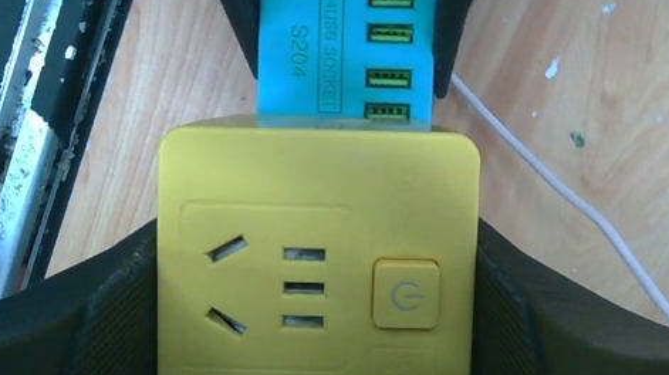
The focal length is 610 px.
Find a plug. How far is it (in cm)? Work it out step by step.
Position in the image: (320, 218)
Edges: (158, 274), (472, 284)
Span in the image = √((472 − 158)² + (284 − 274)²) = 314 px
True span ≈ 5.7 cm
Depth = focal length × true span ÷ span in the image = 610 × 5.7 ÷ 314 = 11.1 cm
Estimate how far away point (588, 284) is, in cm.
21.2
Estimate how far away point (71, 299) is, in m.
0.087
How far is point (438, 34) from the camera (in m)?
0.158
